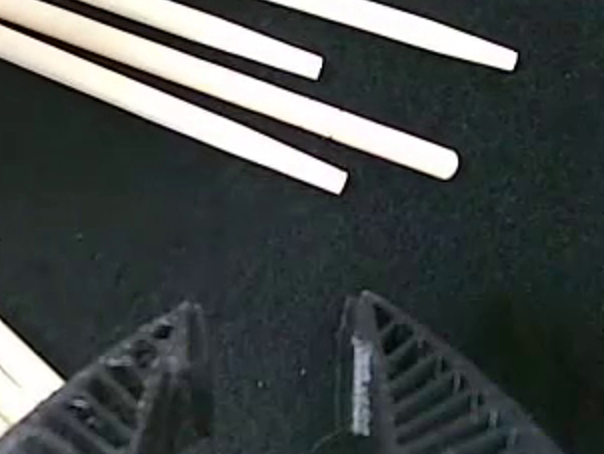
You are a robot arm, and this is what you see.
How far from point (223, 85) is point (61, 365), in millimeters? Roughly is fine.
60
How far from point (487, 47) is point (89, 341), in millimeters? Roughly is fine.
96
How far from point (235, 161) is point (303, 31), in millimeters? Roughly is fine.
30
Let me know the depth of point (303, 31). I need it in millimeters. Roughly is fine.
178
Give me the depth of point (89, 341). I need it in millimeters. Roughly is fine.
164
